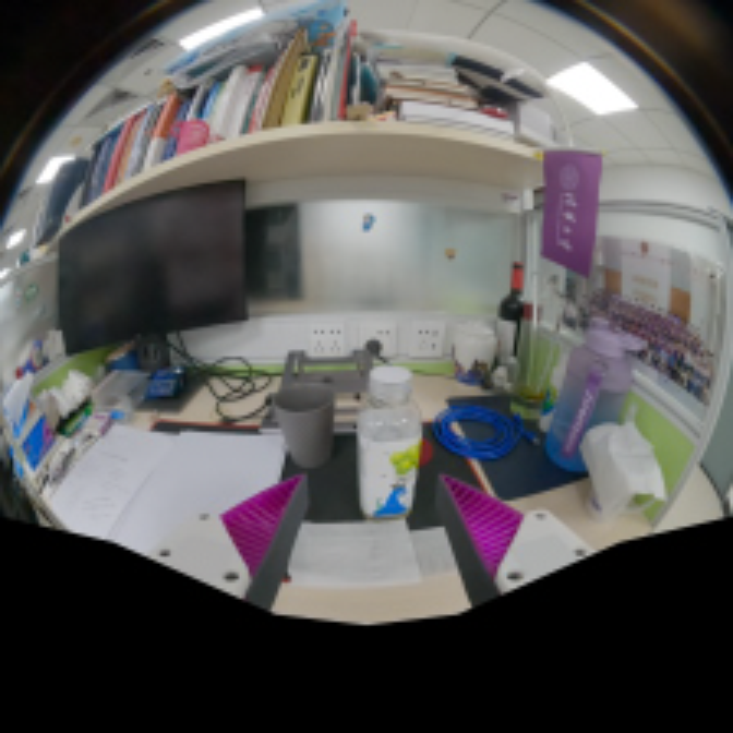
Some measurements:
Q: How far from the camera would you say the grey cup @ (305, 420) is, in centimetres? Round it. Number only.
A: 34
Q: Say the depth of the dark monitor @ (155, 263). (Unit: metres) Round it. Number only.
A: 0.46
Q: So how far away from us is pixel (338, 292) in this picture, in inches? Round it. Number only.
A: 25
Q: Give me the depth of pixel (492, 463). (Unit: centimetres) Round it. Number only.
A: 38
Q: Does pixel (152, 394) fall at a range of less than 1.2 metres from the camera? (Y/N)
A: Y
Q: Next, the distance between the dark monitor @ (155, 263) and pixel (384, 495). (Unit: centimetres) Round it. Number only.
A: 63
